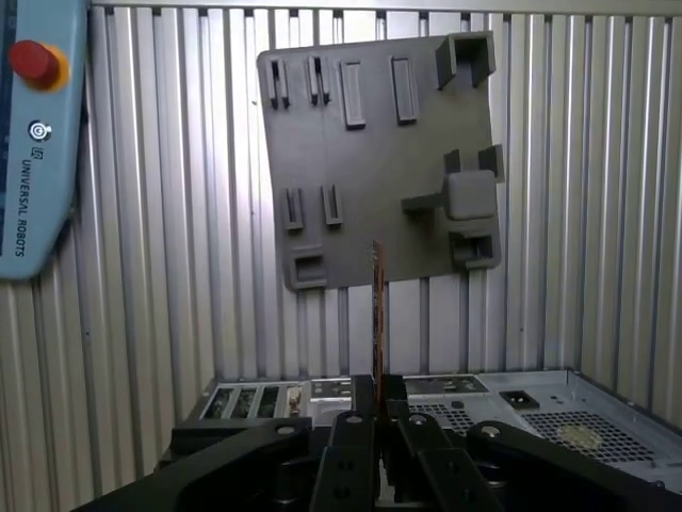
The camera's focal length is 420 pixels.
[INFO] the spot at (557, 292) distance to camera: 0.412 meters.
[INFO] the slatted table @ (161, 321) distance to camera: 0.383 meters.
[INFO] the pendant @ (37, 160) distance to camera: 0.333 meters.
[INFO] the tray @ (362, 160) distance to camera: 0.380 meters.
